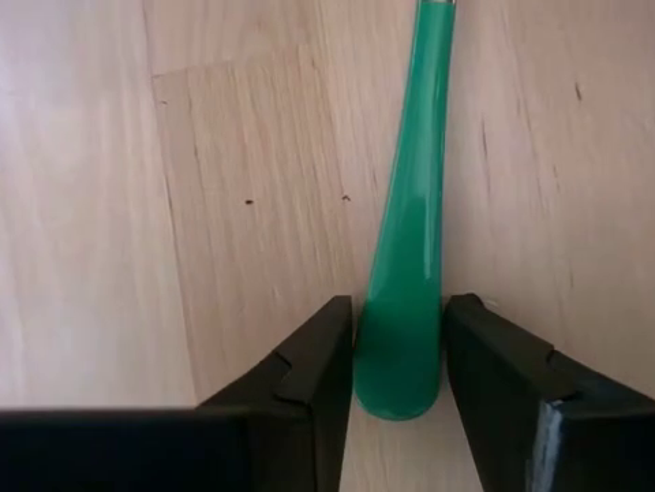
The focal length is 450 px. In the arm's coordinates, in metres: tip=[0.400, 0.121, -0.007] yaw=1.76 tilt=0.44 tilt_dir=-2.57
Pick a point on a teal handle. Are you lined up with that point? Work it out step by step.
Teal handle: at (399, 332)
Spot straight below the gripper: (398, 318)
Offset right in the picture ≈ 0.001 m
Offset up in the picture ≈ -0.002 m
Picture right, in the arm's axes = (cos(yaw), sin(yaw)) = (cos(1.76), sin(1.76)) = (-0.188, 0.982)
Picture up, in the arm's axes = (-sin(yaw), cos(yaw)) = (-0.982, -0.188)
Move = offset right · picture right + offset up · picture up = 0.001 · (-0.188, 0.982) + (-0.002) · (-0.982, -0.188) = (0.002, 0.001) m
Goal = tip + move = (0.400, 0.121) + (0.002, 0.001) = (0.402, 0.122) m
Distance to move = √(0.002² + 0.001²) = 0.002 m
Lined up (within 0.02 m)? 0.002 < 0.02, so yes
